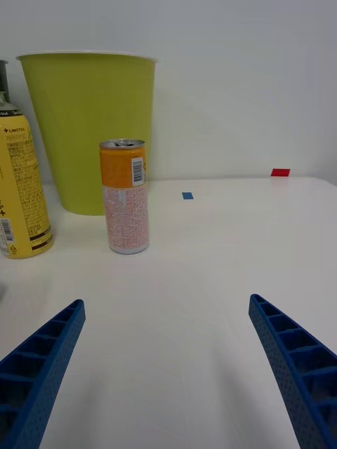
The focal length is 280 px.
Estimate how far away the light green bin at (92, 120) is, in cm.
39.4
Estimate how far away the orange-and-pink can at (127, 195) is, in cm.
31.8
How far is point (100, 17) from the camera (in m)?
0.472
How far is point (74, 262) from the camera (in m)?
0.332
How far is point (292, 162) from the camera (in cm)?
64.2
